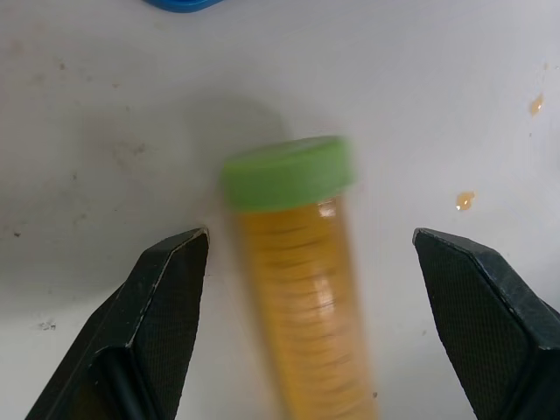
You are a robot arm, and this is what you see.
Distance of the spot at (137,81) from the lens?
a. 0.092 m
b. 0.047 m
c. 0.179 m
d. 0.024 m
a

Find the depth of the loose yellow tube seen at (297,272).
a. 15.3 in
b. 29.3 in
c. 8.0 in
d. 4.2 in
d

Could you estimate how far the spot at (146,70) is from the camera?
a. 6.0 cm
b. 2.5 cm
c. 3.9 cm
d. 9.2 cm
d

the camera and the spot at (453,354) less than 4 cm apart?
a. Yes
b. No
b

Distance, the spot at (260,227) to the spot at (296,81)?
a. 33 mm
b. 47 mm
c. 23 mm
b

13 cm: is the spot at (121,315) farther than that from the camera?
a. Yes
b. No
b

